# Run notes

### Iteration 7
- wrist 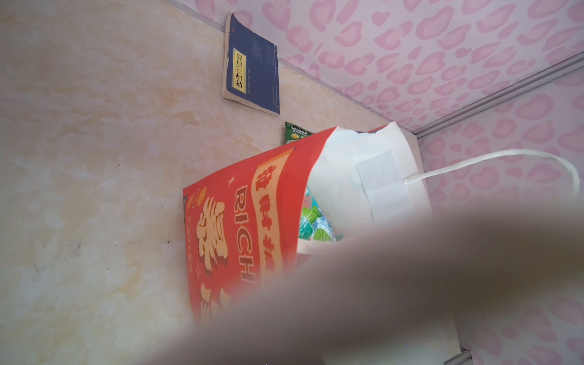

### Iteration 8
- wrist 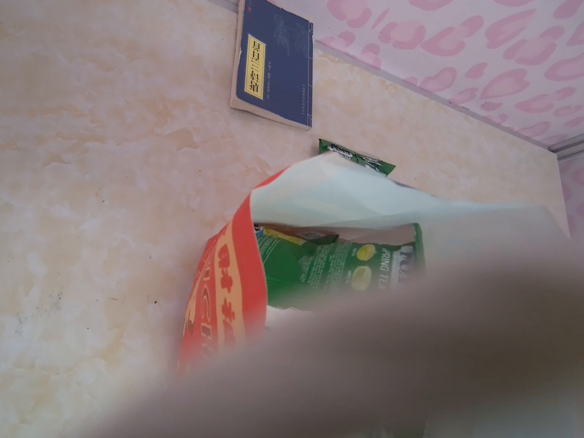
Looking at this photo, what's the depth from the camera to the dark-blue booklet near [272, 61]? roughly 427 millimeters
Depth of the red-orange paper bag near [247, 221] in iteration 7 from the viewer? roughly 151 millimeters
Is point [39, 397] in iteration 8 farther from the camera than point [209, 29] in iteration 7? no
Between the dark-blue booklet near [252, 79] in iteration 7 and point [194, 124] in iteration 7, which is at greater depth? the dark-blue booklet near [252, 79] in iteration 7
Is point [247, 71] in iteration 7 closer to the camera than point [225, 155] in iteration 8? no
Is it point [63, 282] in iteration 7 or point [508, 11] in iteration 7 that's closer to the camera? point [63, 282] in iteration 7
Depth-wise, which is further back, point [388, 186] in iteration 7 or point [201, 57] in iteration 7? point [201, 57] in iteration 7
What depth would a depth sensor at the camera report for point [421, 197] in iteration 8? roughly 141 millimeters
